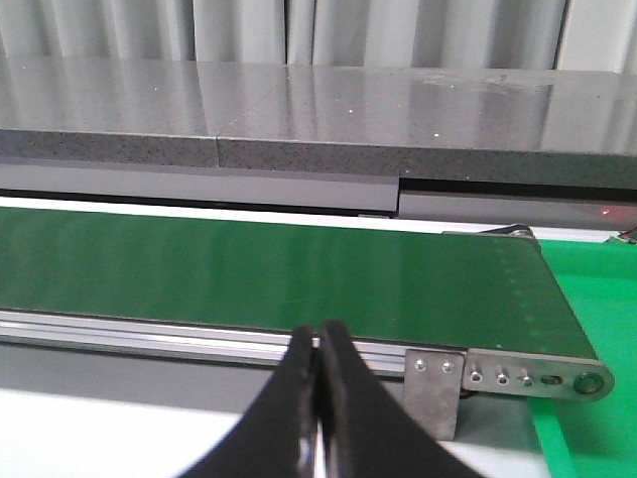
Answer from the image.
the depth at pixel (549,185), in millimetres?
572 millimetres
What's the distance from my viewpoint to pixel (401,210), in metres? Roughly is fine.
0.63 metres
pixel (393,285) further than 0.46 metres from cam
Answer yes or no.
no
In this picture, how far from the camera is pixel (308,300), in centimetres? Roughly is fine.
34 centimetres
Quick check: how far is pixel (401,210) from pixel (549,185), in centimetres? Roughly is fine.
17 centimetres
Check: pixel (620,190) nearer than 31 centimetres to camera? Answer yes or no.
no
